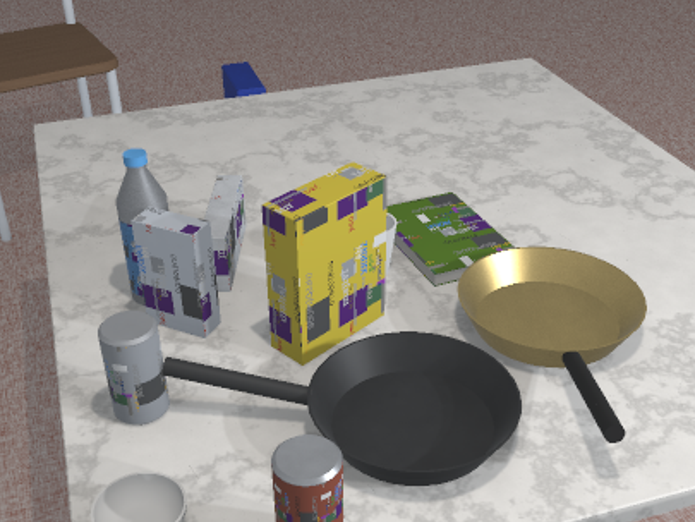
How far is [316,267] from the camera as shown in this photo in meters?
1.07

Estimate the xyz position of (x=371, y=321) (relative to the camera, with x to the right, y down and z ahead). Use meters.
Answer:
(0.032, 0.082, 1.202)

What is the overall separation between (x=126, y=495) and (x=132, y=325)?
18.7 centimetres

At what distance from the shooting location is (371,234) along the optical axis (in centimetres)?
112.9

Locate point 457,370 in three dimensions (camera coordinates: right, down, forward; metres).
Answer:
(0.133, 0.133, 1.094)

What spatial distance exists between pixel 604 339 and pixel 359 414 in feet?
1.14

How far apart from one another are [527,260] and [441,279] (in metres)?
0.12

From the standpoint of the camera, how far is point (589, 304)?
122.9 cm

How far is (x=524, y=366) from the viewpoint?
112.3 centimetres

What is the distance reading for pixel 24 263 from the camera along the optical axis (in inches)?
97.76

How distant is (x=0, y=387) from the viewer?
2.03 meters

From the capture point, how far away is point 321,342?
1.14 m

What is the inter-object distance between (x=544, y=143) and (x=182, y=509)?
1053mm

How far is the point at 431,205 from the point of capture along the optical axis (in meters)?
1.44

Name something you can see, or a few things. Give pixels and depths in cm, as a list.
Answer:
- can (308, 500): 80.5 cm
- book (443, 236): 135.3 cm
- box (227, 227): 124.5 cm
- pan (397, 404): 105.8 cm
